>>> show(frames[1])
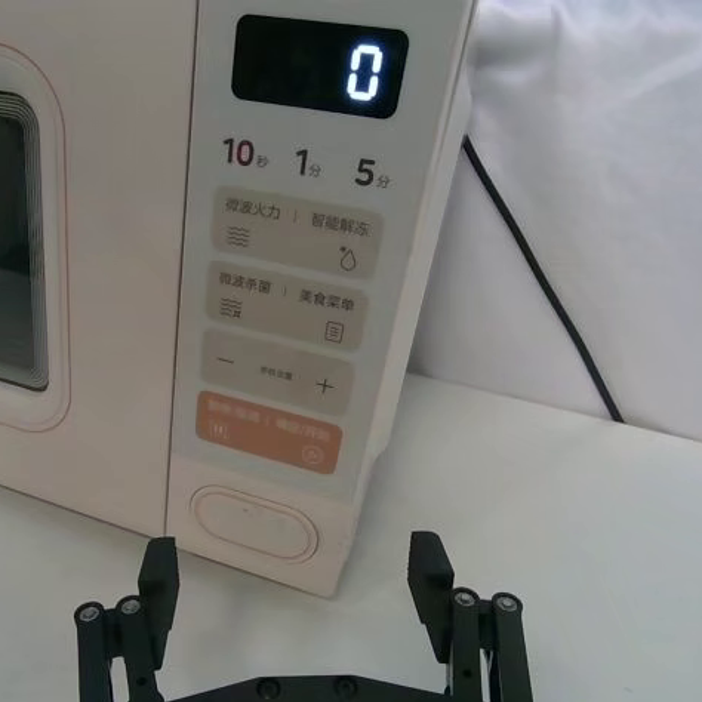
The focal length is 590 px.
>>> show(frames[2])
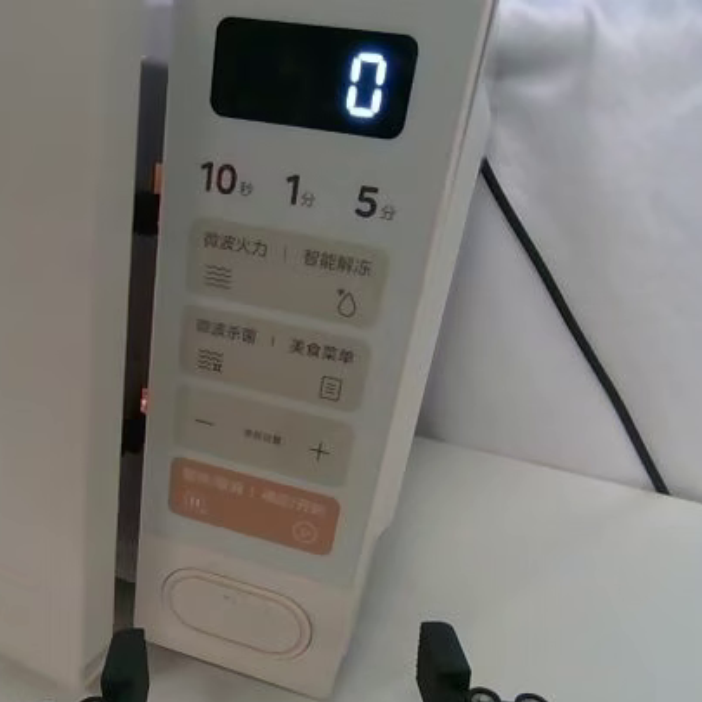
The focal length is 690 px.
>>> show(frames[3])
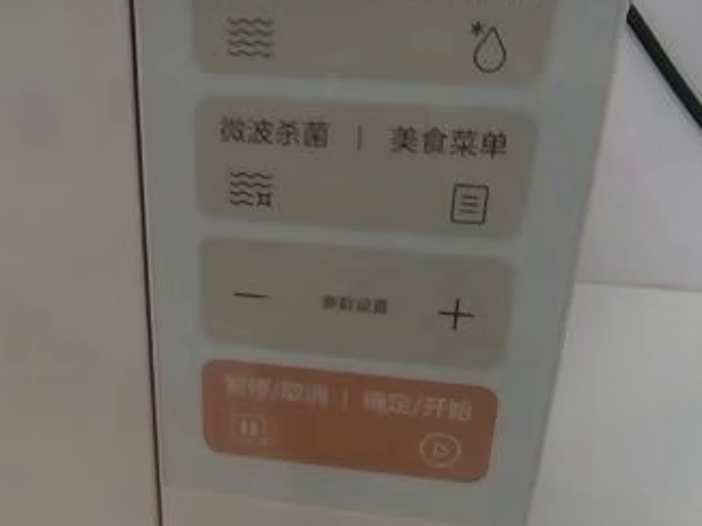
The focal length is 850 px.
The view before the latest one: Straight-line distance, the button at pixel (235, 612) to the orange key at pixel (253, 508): 1.8 inches.
